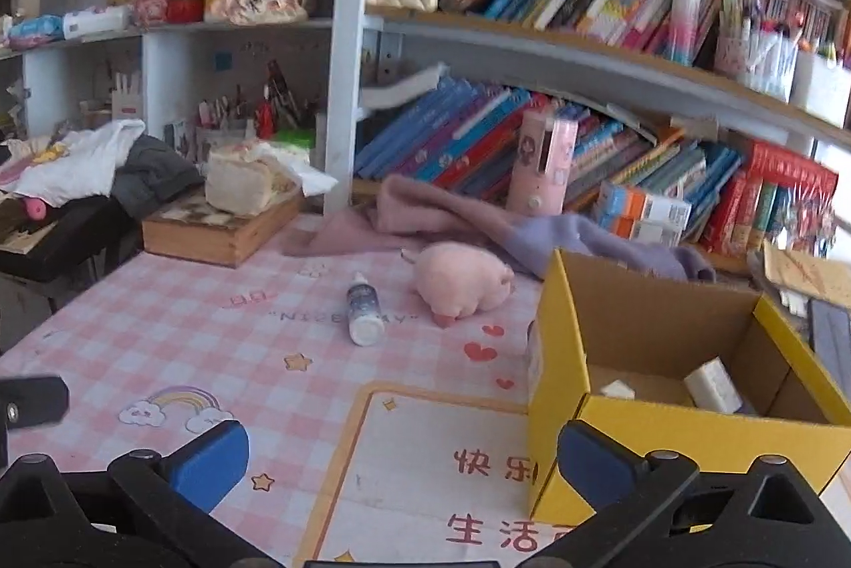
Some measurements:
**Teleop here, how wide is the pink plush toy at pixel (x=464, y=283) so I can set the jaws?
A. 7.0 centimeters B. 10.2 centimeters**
B.

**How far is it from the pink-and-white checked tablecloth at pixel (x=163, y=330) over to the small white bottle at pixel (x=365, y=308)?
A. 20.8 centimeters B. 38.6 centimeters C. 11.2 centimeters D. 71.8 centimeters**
A.

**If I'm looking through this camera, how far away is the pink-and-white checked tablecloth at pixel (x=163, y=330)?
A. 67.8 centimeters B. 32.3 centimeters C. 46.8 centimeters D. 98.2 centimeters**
C.

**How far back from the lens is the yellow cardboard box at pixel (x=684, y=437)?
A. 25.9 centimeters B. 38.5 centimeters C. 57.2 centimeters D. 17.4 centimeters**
A.

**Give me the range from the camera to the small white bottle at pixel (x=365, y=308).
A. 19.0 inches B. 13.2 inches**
A.

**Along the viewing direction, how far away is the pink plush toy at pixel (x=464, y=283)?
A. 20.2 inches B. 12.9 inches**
A.

